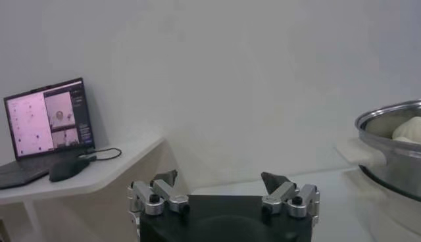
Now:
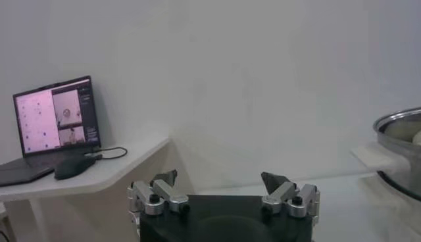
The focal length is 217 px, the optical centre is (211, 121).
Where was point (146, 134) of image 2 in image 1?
[140, 134]
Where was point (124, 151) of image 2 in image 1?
[118, 152]
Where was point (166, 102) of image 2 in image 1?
[159, 103]
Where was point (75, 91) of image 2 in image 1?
[67, 93]
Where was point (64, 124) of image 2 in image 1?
[57, 126]
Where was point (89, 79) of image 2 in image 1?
[81, 81]
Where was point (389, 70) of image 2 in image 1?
[372, 68]
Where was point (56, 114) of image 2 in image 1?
[48, 117]
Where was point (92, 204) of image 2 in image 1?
[87, 205]
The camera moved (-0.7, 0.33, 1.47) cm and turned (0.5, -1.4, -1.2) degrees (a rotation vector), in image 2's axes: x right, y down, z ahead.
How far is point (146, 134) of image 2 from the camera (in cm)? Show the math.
Match in image 1: (140, 134)
Lens distortion: small
Corrected for the turn = (140, 134) rotated by (-0.5, 1.4, 1.2) degrees = (146, 134)
Disparity in x = 146 - 146 = 0 px, too small to triangulate
Depth by eye ≈ 75.7 cm
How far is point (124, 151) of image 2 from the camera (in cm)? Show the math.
Match in image 1: (118, 152)
Lens distortion: small
Corrected for the turn = (118, 152) rotated by (-0.5, 1.4, 1.2) degrees = (123, 152)
Disparity in x = 123 - 124 = -1 px, too small to triangulate
Depth by eye ≈ 61.9 cm
